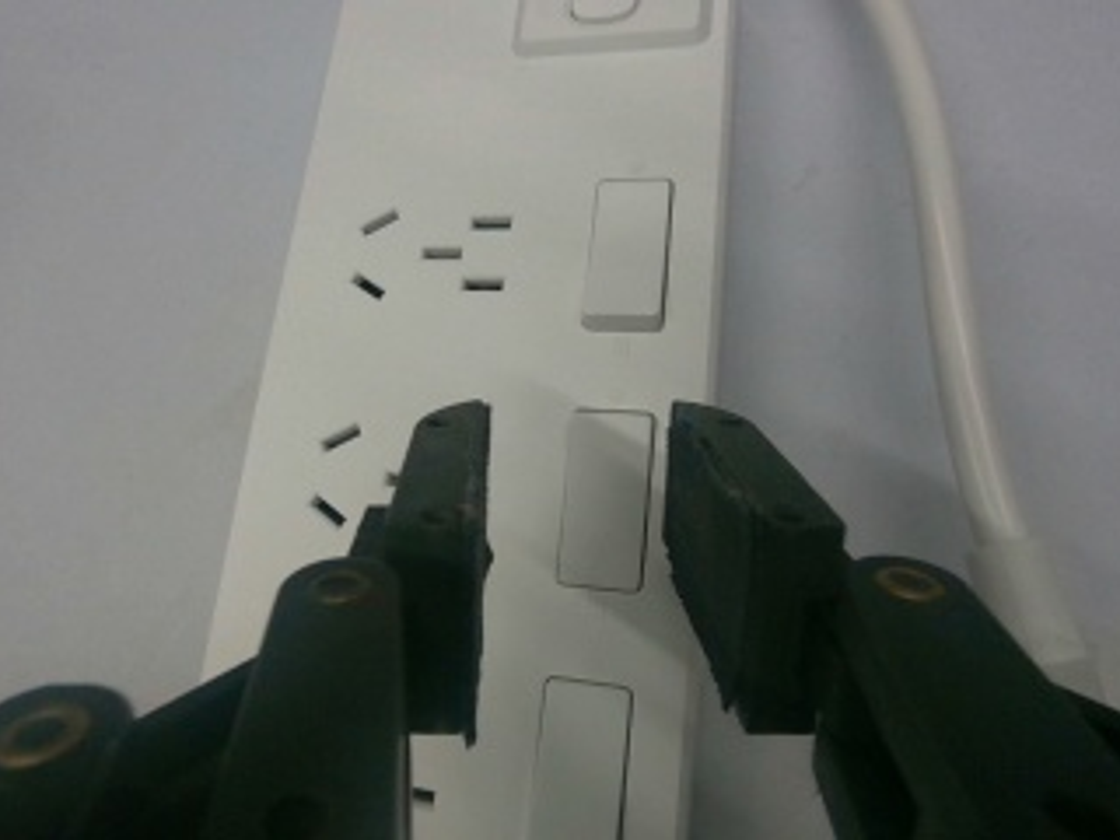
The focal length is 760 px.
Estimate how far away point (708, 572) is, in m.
0.084
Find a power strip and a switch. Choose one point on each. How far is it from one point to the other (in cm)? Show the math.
Power strip: pixel (502, 271), depth ~ 14.0 cm
Switch: pixel (621, 281), depth ~ 13.3 cm
Offset in the image plane ~ 2.1 cm
Depth offset = 14.0 - 13.3 = 0.7 cm
Distance = sqrt(offset in the image plane**2 + depth offset**2) = sqrt(2.1**2 + 0.7**2) = 2.2 cm
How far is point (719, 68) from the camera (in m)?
0.140
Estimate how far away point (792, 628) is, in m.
0.074
